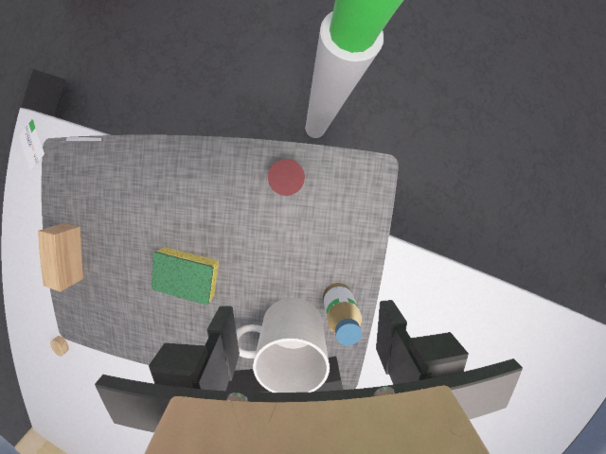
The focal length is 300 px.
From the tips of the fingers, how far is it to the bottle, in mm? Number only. 248
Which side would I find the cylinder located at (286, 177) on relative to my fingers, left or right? left
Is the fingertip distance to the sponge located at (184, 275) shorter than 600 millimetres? Yes.
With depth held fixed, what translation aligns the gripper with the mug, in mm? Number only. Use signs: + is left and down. [+19, +218]
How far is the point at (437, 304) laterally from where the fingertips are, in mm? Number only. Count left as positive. -224
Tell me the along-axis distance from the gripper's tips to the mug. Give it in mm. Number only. 275
